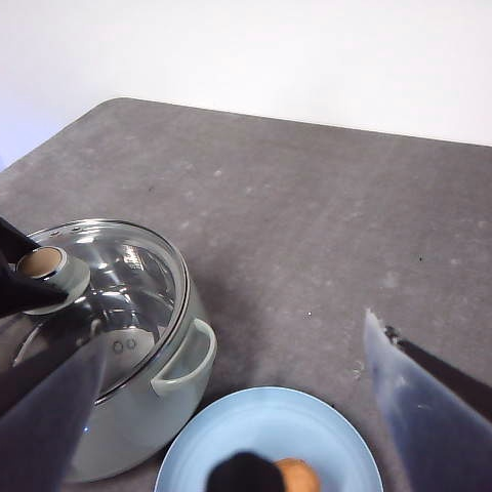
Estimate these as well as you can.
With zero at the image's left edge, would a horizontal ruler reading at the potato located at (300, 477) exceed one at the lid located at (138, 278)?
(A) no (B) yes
B
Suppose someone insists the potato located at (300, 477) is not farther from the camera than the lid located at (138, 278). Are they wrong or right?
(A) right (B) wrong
A
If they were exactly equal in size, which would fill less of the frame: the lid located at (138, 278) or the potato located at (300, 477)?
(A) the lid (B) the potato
A
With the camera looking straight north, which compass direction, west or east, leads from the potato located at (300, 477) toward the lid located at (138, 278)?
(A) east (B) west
B
